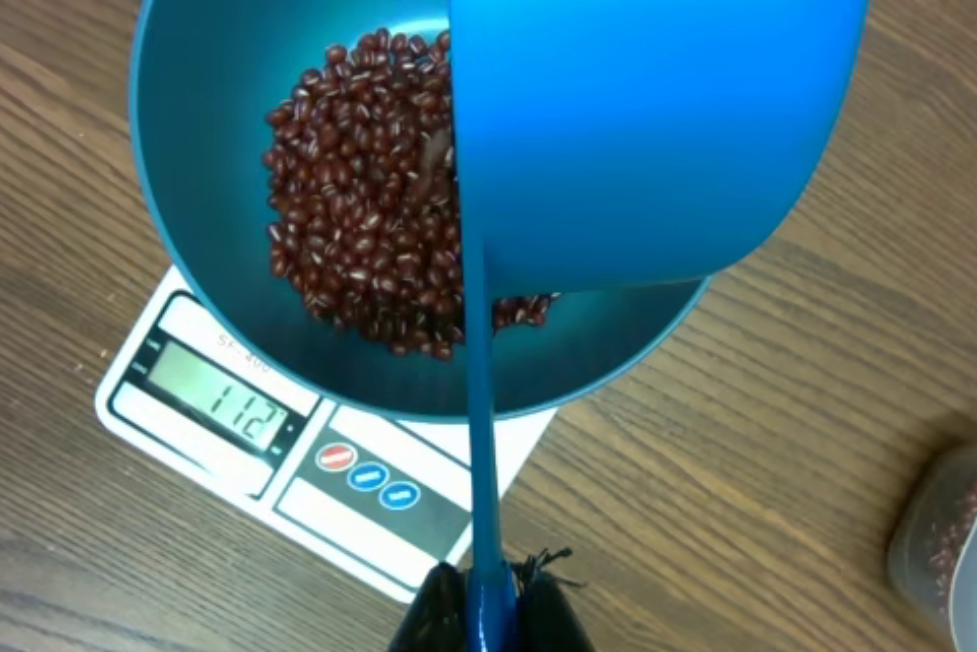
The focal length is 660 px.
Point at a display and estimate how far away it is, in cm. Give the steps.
Pixel: (187, 376)
Endpoints: (159, 360), (275, 431)
Apparent size = √((275 - 159)² + (431 - 360)²) = 136 px
Real size ≈ 5.1 cm
Distance from the camera = focal length × real size / apparent size = 660 × 5.1 / 136 = 24.7 cm
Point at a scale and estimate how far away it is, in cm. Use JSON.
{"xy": [350, 478], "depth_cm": 25.6}
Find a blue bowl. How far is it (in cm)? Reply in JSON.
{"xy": [224, 51], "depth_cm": 19.8}
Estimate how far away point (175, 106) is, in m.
0.181
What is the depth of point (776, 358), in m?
0.296
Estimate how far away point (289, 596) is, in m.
0.271
